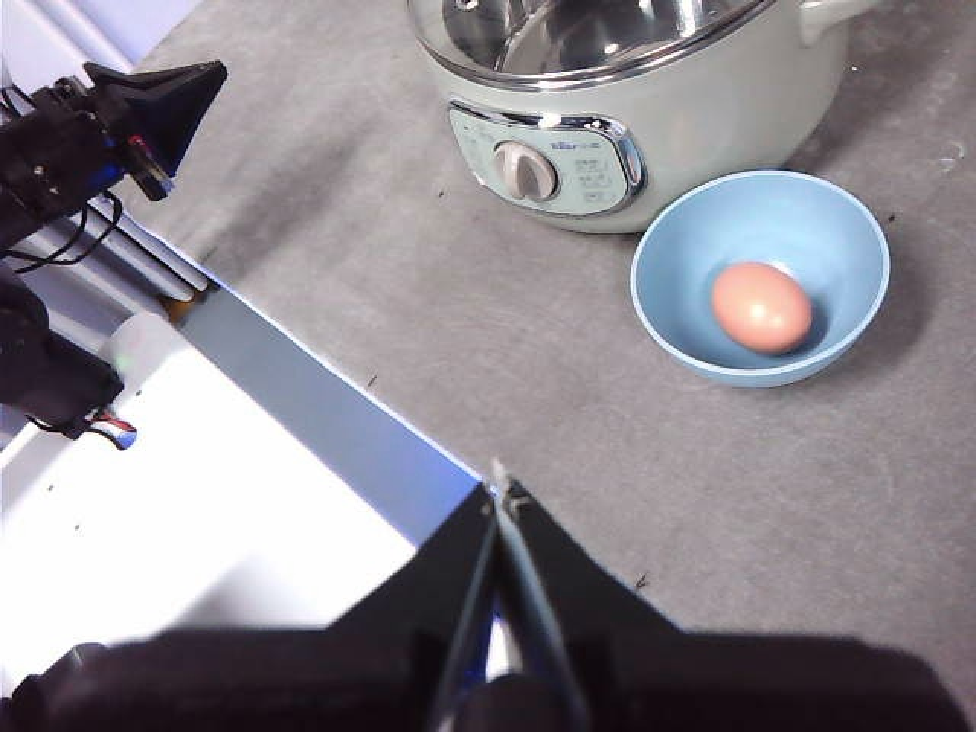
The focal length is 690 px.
Between the lid at (546, 44) and the egg at (760, 305), the one that lies farther from the camera is the lid.
The width across the egg at (760, 305) works out to five centimetres.
Between the egg at (760, 305) and the lid at (546, 44), the distance is twenty-three centimetres.
